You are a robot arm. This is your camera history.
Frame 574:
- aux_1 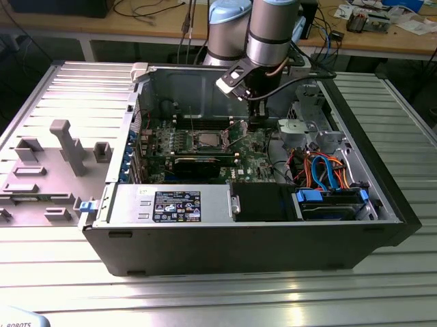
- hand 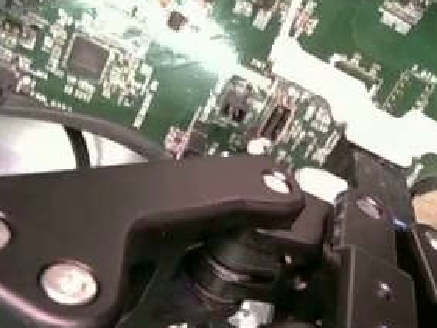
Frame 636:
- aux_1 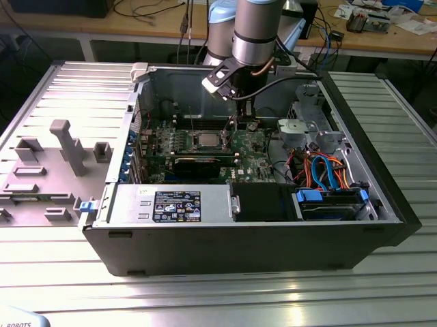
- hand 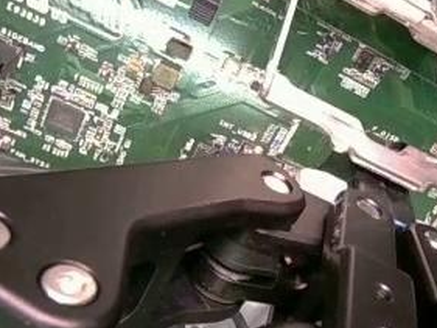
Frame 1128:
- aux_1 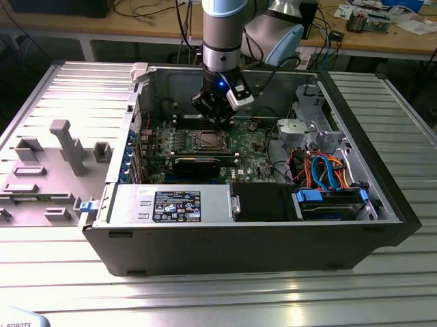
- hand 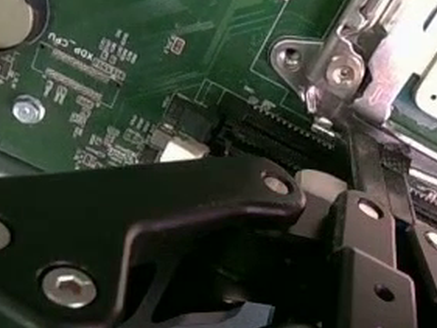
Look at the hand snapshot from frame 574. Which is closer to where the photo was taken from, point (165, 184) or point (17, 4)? It's point (165, 184).
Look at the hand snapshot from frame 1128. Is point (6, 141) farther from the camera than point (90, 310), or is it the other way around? Looks like point (6, 141).
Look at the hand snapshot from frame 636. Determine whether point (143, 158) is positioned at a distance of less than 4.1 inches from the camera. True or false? False.
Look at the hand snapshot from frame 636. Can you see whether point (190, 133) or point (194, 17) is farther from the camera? I think point (190, 133).
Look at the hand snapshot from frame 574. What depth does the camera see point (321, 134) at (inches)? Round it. Its depth is about 8 inches.
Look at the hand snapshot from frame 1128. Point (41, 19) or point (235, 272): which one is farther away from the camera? It's point (41, 19).
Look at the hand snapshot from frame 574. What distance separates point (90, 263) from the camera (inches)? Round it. About 3 inches from the camera.
